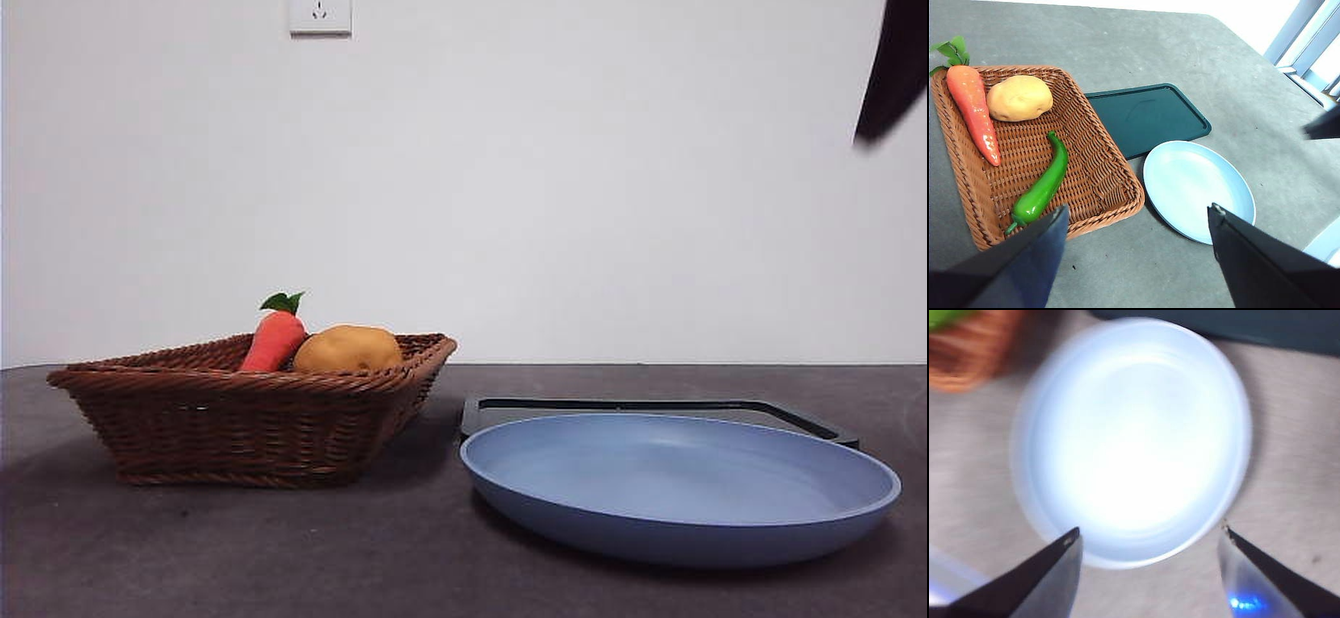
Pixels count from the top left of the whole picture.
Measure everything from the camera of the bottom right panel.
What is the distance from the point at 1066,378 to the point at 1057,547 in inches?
10.44

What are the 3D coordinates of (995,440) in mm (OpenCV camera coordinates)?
(-140, -24, 377)

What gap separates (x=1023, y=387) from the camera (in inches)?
14.63

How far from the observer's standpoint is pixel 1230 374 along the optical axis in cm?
26.6

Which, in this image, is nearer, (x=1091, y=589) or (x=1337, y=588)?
(x=1337, y=588)

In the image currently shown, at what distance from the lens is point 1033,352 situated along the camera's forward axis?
0.373m

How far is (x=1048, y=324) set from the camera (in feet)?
1.215

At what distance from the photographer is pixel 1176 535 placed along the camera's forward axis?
29.2cm

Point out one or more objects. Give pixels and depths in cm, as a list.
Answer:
- plate [1047,404]: 35.7 cm

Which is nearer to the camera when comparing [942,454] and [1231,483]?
[1231,483]

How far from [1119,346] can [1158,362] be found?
0.040 meters

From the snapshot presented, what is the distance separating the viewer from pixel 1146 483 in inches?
12.12

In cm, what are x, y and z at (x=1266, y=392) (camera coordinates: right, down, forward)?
(10.3, -5.6, 27.9)

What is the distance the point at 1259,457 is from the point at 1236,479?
0.077 feet

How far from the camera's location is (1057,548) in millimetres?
111

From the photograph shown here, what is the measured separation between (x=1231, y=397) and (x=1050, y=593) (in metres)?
0.215

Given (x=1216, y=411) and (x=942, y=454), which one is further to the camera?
(x=942, y=454)

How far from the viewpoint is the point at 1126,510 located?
312 millimetres
